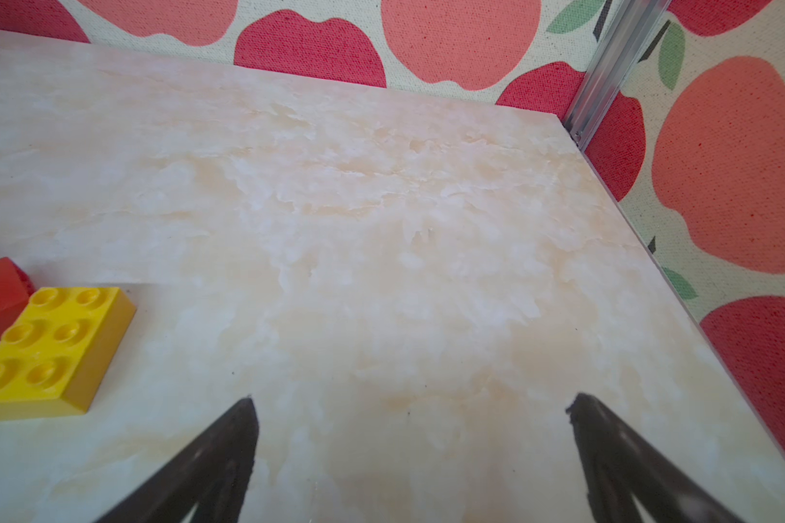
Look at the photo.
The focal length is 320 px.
* **fingertip plane to the yellow lego (m):** 0.029
* **the yellow lego sideways distance from gripper (m):** 0.149 to the left
